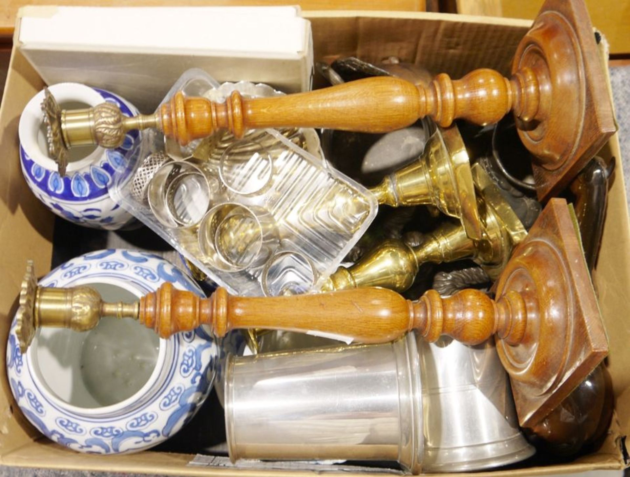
What's the depth to the brass candlestick base at (441, 246)? Measure in millimeters.
564 mm

What's the depth to the silver metal cup at (374, 406)? Measure in millimeters.
520 mm

What's the depth to the brass candlestick at (518, 313)? Measure in millimeters.
478 mm

What's the depth to the clear plastic packaging tray? Measure in millimeters.
578 mm

What's the depth to point (157, 180)? Measure in millimeters.
562 mm

What's the depth to point (176, 226)? Measure in millimeters.
556 mm

